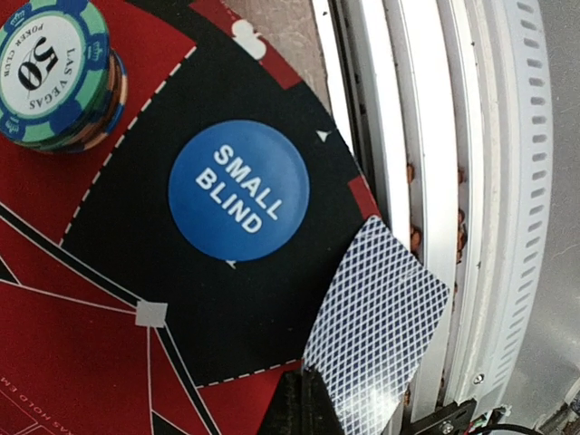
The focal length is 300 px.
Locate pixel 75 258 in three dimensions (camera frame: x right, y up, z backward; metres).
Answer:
(-0.084, -0.012, -0.094)

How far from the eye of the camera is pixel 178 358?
117 mm

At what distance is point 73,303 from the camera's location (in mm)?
98

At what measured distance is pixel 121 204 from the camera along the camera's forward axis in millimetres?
94

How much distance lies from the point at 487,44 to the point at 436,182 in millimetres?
75

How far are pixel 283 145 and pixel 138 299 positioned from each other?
0.08m

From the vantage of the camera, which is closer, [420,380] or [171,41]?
[171,41]

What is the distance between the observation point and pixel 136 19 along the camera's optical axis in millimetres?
76

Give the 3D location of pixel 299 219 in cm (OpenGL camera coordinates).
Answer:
(0.0, 0.2, -10.8)

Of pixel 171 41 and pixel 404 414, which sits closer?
pixel 171 41

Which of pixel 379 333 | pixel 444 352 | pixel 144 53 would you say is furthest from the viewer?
pixel 444 352

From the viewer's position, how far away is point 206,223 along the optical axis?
0.10 metres

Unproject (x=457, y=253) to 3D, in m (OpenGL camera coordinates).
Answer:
(0.085, -0.014, -0.148)

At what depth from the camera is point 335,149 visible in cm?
10.8

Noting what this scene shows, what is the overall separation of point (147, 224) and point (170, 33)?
2.60 inches

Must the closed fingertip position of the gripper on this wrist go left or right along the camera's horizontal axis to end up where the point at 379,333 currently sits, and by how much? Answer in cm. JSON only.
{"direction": "right", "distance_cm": 2.8}

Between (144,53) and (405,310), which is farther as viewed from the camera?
(405,310)

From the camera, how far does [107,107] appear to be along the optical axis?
0.236 ft

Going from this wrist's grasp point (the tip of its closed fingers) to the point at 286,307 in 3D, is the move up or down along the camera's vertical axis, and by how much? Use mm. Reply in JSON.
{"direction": "up", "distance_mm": 19}

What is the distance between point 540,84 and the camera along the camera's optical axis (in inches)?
4.86

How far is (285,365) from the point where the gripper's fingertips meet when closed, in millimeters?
41

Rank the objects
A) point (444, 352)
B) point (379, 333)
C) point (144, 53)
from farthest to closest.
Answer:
1. point (444, 352)
2. point (379, 333)
3. point (144, 53)

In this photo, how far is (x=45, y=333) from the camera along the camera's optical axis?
97 mm

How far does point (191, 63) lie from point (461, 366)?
230mm

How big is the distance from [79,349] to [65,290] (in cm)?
3.0

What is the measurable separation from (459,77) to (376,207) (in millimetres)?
73

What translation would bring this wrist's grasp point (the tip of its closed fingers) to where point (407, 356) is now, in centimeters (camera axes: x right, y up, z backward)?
(3.9, 0.5, -0.6)
